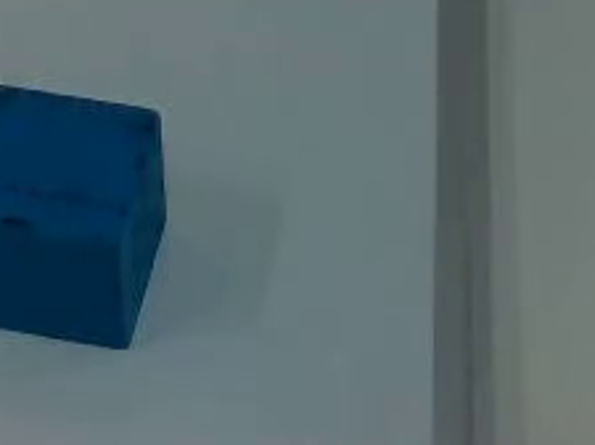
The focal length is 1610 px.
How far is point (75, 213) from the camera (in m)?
0.424
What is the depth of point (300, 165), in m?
0.505
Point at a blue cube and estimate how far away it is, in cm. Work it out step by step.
Location: (54, 207)
Endpoints: (33, 331), (72, 96)
Span in pixels = sqrt((72 - 33)^2 + (331 - 96)^2) = 238 px
Real span ≈ 6.7 cm
Depth = focal length * real span / span in pixels = 1610 * 6.7 / 238 = 45.3 cm
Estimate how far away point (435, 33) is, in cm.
54.3
